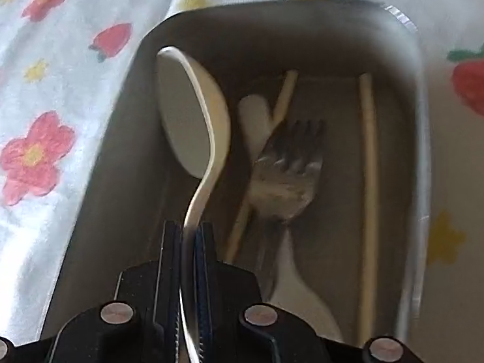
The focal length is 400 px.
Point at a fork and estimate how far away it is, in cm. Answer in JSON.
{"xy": [285, 174], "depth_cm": 16.1}
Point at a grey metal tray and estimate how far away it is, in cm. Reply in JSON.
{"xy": [332, 42], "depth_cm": 17.2}
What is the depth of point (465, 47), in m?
0.17
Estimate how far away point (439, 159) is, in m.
0.16
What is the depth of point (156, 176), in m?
0.19
